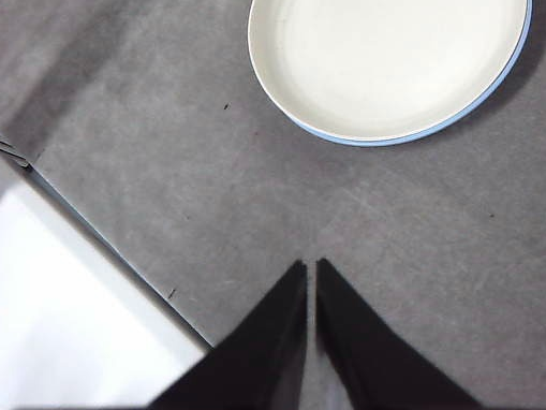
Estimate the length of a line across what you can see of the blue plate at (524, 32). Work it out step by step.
Real size ~ 20.8 cm
Opposite edges: (248, 25), (529, 25)
Size in pixels = 529 - 248 = 281 px
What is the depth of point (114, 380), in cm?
36.3
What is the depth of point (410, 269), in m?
0.314
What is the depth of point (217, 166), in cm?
39.9
